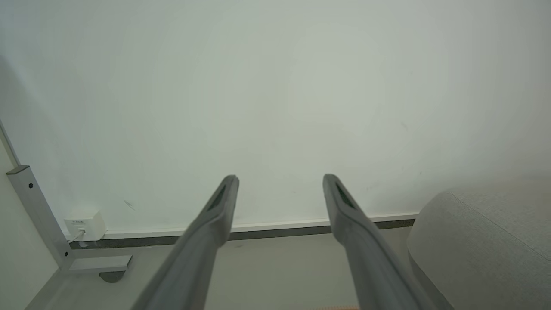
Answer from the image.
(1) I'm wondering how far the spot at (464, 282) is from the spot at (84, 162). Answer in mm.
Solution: Approximately 1048 millimetres
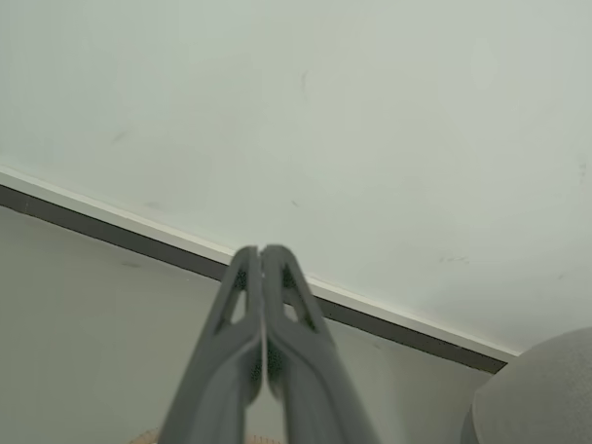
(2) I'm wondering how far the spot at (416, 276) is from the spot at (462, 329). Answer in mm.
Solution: Approximately 175 millimetres
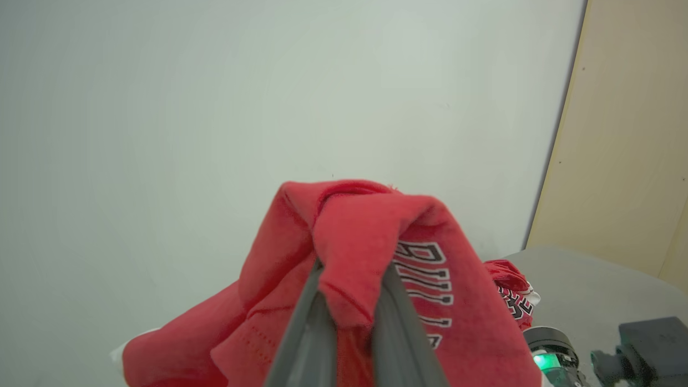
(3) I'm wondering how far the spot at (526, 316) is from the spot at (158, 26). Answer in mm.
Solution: Approximately 859 millimetres
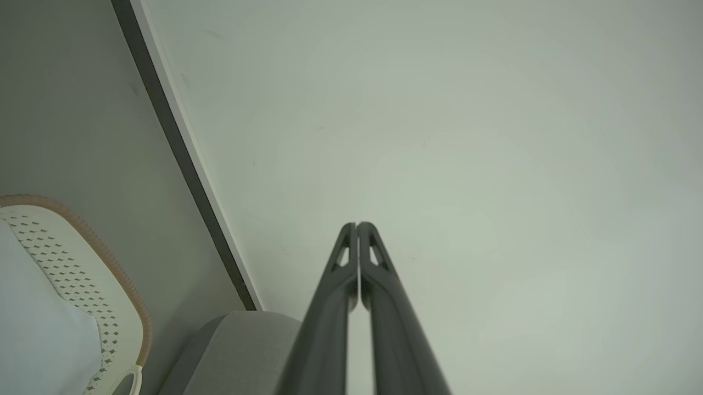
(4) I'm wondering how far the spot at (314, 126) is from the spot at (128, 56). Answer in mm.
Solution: Approximately 418 millimetres
